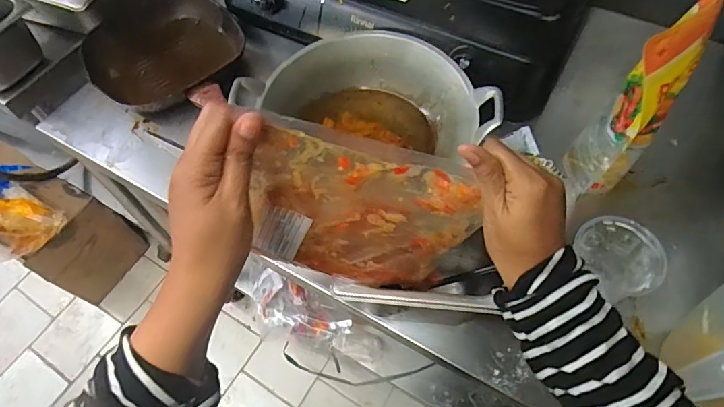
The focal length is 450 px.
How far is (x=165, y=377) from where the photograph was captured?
290mm

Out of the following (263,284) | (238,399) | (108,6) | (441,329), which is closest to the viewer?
(441,329)

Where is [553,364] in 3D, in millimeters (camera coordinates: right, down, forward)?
(144, 121, 339)

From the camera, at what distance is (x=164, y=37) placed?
31.89 inches

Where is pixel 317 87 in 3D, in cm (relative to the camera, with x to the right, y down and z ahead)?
(-6.7, -17.6, 68.1)

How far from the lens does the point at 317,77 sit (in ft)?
2.222

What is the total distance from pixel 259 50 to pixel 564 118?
0.519 metres

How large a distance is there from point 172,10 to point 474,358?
76.6cm

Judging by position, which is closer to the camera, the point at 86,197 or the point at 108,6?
the point at 108,6

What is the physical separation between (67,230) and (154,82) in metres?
0.701

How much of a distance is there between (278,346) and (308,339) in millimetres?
206

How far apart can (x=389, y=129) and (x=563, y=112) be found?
28.0cm

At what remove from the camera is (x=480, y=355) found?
1.713 ft

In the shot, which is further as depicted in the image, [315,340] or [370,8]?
[315,340]

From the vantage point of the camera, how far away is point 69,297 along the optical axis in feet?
4.956

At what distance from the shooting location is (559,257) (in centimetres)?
32.3

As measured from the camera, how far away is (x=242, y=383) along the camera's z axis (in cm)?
132.0

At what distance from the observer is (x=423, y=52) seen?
64.0 cm

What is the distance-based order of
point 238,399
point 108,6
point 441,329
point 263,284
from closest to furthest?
point 441,329 < point 108,6 < point 263,284 < point 238,399

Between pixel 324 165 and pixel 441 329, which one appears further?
pixel 441 329

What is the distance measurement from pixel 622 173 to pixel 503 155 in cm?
35.5

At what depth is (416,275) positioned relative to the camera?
16.71 inches

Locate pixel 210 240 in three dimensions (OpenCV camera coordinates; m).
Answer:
(-0.091, 0.023, 0.272)
